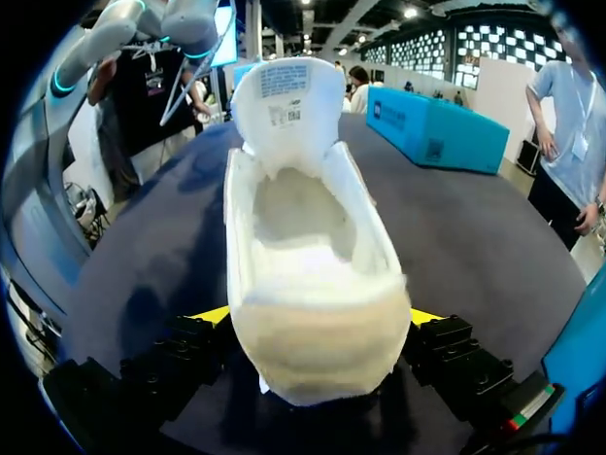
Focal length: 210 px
**Question:** please estimate depth for the blue box seen at [440, 129]
(in centimetres) Just the number.
**Answer:** 30.3

**Question:** Roughly how much farther back than point [315, 85] is point [380, 110], in centimetres? Just the number.
**Answer:** 38.0

**Question:** What's the camera depth reading for point [465, 306], in centimetres? Just the number.
**Answer:** 14.0

**Question:** Point [385, 64] — depth, in centimetres? Just the number.
**Answer:** 445.0

